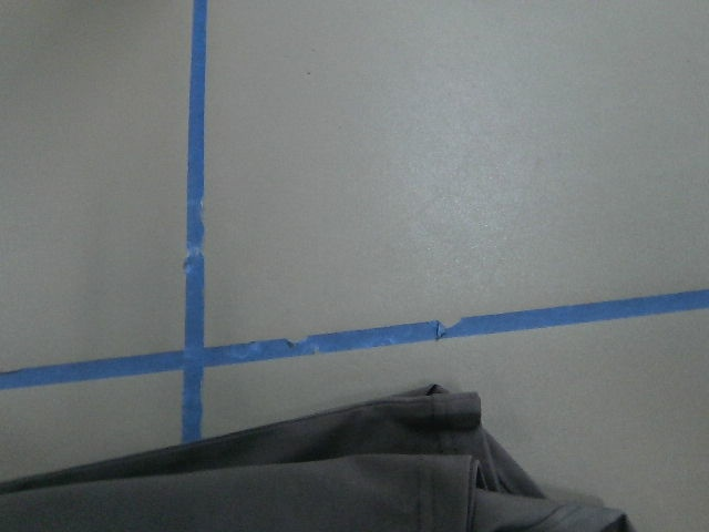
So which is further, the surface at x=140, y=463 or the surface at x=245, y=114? It would be the surface at x=245, y=114.
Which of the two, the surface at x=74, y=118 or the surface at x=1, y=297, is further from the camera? My answer is the surface at x=74, y=118.
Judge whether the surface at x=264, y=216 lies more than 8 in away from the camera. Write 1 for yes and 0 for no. 1
